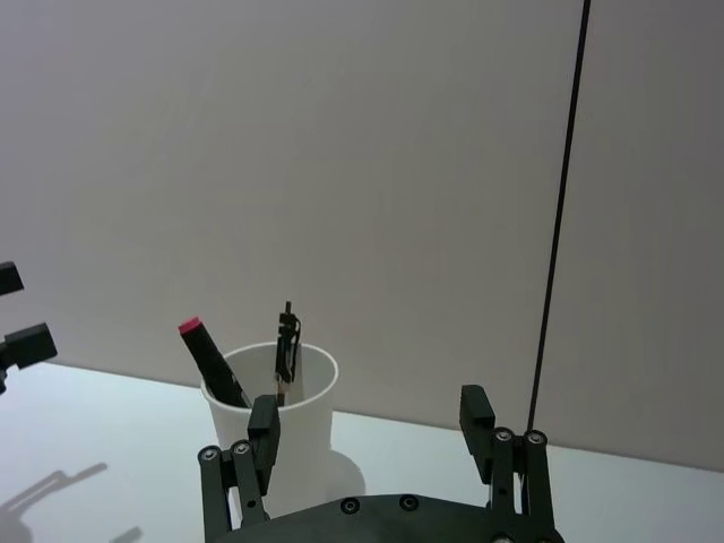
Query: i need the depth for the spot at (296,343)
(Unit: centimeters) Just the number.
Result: 32.4
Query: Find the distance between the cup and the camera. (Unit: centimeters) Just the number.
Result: 25.8
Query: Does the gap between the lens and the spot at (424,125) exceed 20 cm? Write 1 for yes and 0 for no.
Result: 1
